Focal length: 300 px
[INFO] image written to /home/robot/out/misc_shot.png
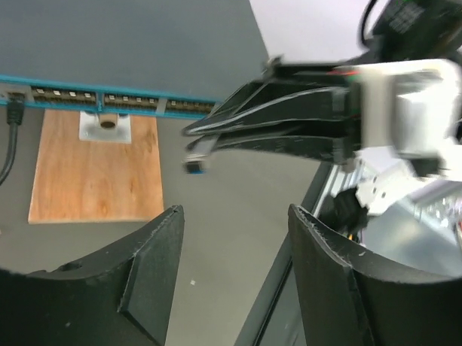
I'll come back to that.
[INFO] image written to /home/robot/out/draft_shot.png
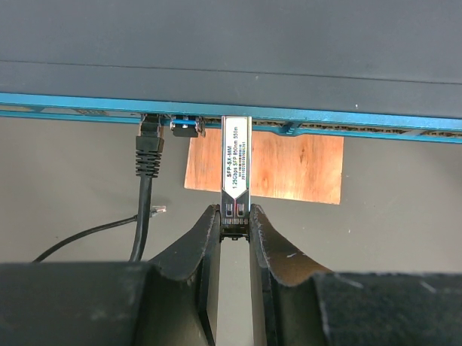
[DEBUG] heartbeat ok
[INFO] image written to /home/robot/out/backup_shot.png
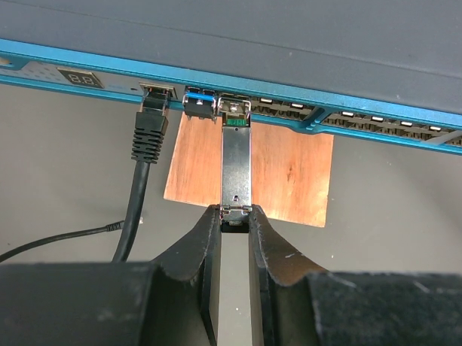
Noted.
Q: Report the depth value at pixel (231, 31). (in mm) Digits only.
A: 119
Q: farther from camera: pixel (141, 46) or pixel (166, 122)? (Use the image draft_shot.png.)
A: pixel (166, 122)
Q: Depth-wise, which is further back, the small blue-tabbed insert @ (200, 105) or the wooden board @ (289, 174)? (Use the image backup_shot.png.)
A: wooden board
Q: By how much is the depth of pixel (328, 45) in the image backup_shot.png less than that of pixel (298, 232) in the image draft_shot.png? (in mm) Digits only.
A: 301
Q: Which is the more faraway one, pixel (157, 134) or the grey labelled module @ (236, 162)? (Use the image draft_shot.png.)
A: pixel (157, 134)
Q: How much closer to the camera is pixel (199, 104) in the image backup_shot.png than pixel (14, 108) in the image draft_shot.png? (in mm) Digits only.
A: 26
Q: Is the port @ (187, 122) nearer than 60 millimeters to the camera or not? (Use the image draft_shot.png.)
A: no
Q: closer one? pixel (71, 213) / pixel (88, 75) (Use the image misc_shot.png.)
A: pixel (88, 75)
